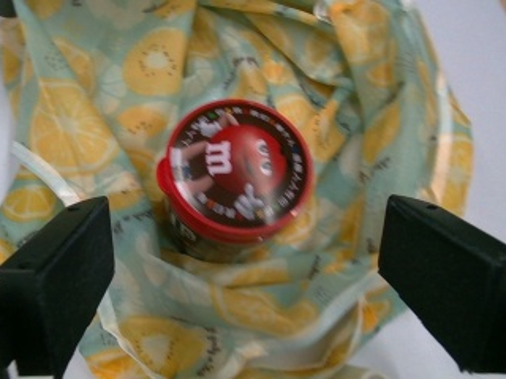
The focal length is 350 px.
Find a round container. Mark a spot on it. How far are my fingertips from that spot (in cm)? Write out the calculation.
Where the fingertips would meet: pixel (243, 209), depth: about 11.2 cm
Round container: pixel (234, 169), depth: about 14.1 cm
Forward = object depth - fingertip depth = 14.1 - 11.2 = 2.9 cm
Right of the fingertips: about -0.1 cm
Down from the fingertips: about -1.5 cm
Total distance = sqrt(forward^2 + right^2 + down^2) = sqrt(2.9^2 + (-0.1)^2 + (-1.5)^2) = 3.3 cm
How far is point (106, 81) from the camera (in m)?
0.21
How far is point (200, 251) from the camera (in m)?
0.17
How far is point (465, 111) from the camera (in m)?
0.28
